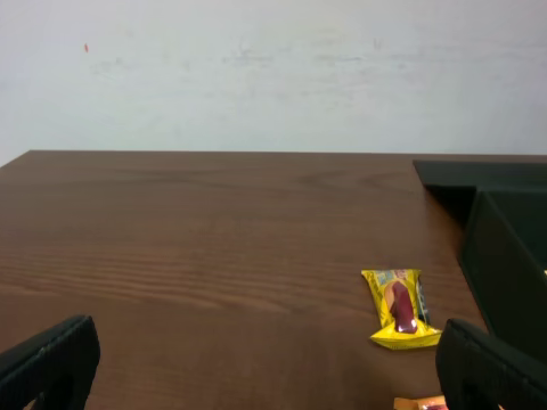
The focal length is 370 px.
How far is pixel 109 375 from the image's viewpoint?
0.272 metres

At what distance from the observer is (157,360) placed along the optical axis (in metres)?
0.283

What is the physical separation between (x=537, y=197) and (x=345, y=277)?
0.180 metres

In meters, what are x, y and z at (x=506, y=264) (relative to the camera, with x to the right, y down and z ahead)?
(0.174, 0.045, 0.279)

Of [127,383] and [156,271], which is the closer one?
[127,383]

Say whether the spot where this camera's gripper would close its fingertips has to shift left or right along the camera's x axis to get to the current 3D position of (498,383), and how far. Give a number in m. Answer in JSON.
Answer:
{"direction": "right", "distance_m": 0.047}

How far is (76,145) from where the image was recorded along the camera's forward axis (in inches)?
28.29

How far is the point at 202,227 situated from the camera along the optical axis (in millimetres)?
441

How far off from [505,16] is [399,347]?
51.1 cm

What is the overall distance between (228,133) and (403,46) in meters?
0.319

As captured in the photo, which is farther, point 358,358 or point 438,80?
point 438,80

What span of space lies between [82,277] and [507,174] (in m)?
0.560

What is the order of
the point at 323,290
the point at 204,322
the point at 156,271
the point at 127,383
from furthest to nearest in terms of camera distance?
the point at 156,271 > the point at 323,290 > the point at 204,322 > the point at 127,383

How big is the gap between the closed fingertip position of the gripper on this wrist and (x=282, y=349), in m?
0.210

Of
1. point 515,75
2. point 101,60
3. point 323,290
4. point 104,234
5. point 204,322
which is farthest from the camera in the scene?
point 101,60

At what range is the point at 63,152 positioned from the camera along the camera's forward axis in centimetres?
66.7

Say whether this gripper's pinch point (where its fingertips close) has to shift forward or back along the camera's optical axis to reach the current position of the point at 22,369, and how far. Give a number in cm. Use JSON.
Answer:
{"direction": "back", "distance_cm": 2.9}

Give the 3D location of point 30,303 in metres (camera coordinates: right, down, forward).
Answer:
(-0.228, 0.092, 0.339)

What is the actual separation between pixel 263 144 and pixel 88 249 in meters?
0.360

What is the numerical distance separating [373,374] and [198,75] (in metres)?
0.531

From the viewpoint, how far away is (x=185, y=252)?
39.9cm

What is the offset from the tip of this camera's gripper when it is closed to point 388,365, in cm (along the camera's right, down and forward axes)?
(8.7, 8.4, 17.9)

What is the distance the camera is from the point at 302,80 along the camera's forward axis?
60.8 centimetres

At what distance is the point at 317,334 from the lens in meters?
0.300

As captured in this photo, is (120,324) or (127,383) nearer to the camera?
(127,383)

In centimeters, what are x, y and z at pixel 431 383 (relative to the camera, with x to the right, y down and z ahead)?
(11.1, 12.5, 26.0)

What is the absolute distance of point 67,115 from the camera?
2.256 feet
